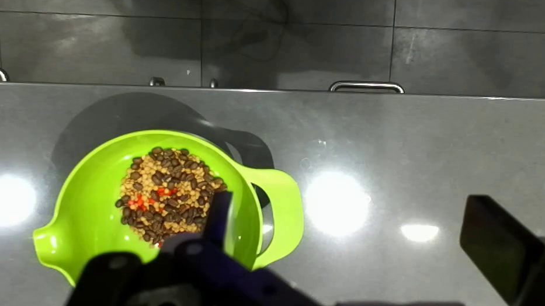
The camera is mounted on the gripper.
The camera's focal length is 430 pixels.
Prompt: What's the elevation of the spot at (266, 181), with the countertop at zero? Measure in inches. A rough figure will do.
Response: 3 inches

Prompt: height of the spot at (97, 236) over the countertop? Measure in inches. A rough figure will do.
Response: 1 inch

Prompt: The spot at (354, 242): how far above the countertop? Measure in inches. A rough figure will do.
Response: 0 inches

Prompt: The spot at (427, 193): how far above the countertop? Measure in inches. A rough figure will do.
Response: 0 inches

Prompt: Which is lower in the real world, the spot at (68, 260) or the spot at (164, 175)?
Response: the spot at (164, 175)

